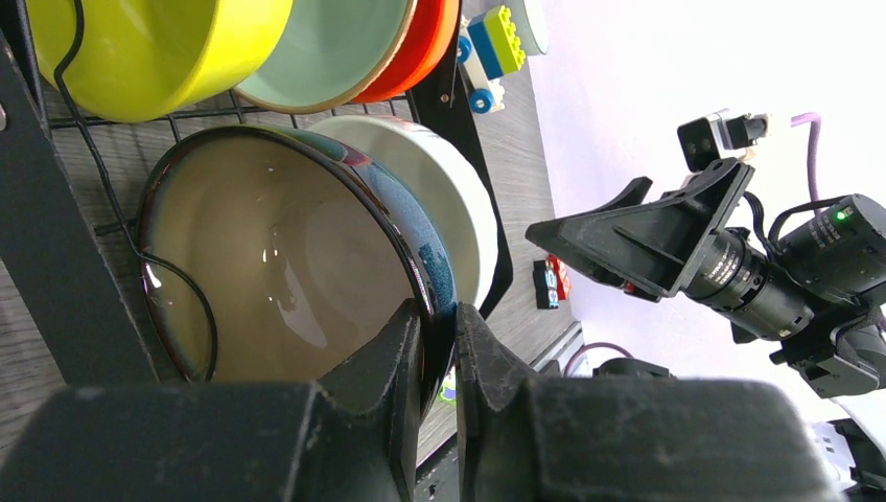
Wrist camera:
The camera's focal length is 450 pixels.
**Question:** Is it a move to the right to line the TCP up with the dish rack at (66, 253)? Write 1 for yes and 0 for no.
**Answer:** 0

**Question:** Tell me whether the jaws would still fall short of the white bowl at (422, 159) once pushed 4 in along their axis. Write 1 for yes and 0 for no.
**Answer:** 0

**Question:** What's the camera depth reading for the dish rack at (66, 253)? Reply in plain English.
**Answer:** Measured from the camera, the dish rack at (66, 253) is 4.5 in away.

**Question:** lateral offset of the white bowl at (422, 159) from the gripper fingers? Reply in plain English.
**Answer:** Laterally, the white bowl at (422, 159) lies away from the gripper tips by 0.2 in to the left.

